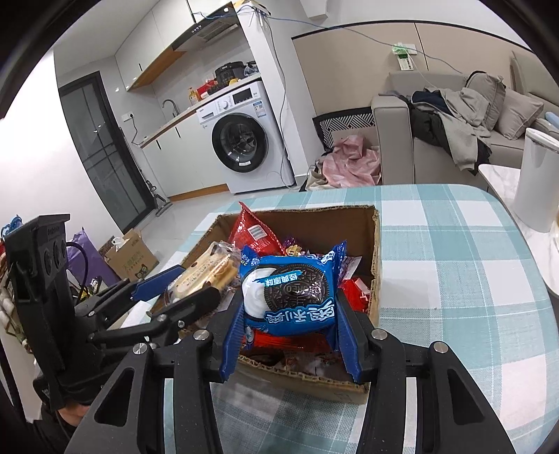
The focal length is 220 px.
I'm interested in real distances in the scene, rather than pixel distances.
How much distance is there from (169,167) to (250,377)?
2.478m

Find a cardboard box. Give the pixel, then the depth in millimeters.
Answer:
(376, 227), 161 millimeters

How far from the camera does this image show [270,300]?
0.355ft

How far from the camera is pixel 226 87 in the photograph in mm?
1229

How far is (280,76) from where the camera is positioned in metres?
1.081

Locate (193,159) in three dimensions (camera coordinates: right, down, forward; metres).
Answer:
(-0.949, -0.813, 1.860)

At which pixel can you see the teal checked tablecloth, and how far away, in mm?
[454,262], 217 mm

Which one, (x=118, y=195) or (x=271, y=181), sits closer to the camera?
(x=271, y=181)

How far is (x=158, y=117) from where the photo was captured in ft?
6.788

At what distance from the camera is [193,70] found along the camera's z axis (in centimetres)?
161.6

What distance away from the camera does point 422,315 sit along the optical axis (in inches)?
7.37

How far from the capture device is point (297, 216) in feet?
0.721

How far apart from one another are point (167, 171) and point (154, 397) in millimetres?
2635

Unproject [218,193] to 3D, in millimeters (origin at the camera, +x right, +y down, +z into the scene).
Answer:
(-726, -497, 2068)

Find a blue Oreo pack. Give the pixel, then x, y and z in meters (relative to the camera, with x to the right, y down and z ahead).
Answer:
(292, 293), at (0.001, 0.027, 0.109)

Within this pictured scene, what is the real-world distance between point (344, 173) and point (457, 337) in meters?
1.425

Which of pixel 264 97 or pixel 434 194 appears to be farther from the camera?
pixel 264 97

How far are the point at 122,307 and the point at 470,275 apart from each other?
38.1 cm

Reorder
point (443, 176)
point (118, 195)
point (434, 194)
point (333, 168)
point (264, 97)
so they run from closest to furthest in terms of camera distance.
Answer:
point (434, 194) < point (443, 176) < point (264, 97) < point (333, 168) < point (118, 195)

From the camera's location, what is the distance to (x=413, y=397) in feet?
0.422
